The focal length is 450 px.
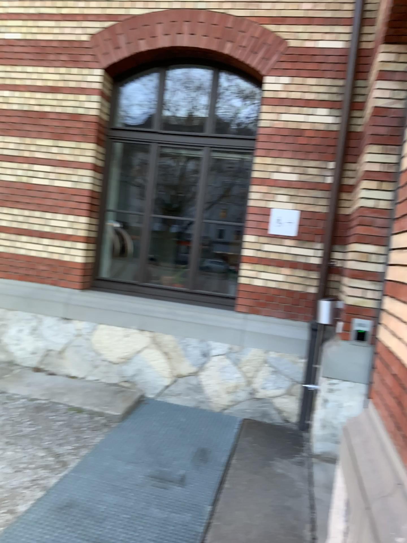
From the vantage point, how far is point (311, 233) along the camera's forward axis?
4.30 m

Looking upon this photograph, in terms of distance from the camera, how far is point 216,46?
453 centimetres

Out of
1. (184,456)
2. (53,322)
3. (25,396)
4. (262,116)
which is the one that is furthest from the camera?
(53,322)

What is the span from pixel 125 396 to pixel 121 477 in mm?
1322

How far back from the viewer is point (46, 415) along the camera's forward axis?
3.86 m

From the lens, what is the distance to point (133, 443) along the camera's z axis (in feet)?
11.8

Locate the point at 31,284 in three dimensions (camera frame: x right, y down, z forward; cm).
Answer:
(-181, 20, 480)

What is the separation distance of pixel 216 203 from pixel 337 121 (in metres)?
1.45

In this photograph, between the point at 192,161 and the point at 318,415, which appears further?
the point at 192,161

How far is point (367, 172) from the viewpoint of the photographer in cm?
352

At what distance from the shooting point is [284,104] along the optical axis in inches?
174

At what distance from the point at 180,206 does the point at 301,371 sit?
212cm

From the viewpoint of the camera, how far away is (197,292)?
16.1 ft

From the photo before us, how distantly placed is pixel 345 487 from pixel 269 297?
284cm

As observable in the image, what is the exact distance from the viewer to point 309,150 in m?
4.35

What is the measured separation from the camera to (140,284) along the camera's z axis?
4.96 m

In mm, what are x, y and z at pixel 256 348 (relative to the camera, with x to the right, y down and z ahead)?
(524, 802, 4414)

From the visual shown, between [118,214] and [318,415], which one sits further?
[118,214]

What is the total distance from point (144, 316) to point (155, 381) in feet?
2.22

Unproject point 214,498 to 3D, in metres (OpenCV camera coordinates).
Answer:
(0.07, 1.51, 2.94)

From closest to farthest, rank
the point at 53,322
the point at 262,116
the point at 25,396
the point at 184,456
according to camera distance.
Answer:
the point at 184,456
the point at 25,396
the point at 262,116
the point at 53,322

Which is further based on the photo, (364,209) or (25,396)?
(25,396)

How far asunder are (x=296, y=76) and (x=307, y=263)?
180 cm
